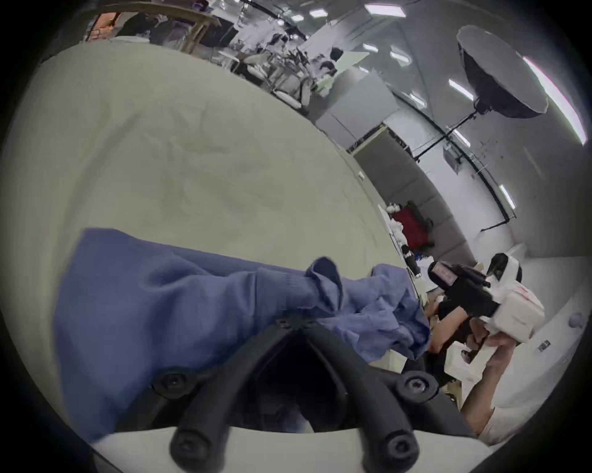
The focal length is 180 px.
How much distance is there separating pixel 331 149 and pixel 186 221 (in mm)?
758

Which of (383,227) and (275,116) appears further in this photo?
(383,227)

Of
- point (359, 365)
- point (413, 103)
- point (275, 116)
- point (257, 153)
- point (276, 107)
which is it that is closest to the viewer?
point (359, 365)

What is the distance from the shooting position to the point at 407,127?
537.9 cm

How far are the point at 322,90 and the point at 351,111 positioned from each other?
703 mm

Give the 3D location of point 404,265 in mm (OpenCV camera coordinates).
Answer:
(424, 113, 604)

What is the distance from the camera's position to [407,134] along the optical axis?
538.0 cm

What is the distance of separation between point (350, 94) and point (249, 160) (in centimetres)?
328.1

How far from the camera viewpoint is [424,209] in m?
0.88

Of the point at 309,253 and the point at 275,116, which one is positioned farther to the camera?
the point at 275,116

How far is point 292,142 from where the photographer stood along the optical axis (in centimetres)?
40.5

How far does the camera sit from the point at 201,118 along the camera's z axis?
0.20 m

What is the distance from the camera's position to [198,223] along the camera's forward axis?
13.0 cm

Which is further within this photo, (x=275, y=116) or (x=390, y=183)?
(x=390, y=183)

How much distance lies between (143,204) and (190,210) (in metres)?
0.04

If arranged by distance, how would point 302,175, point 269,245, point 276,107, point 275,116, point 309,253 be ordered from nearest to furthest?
point 269,245
point 309,253
point 302,175
point 275,116
point 276,107

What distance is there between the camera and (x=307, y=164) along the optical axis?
0.38 m

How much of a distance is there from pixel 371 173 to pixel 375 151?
18.9 centimetres

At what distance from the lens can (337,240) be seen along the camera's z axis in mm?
284

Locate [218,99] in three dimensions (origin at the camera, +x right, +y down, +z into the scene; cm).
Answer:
(-16.5, -29.1, 27.2)

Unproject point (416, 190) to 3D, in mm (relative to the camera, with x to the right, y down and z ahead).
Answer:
(753, -294, 918)

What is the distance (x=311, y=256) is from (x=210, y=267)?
0.13 metres

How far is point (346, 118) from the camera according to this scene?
270.0cm
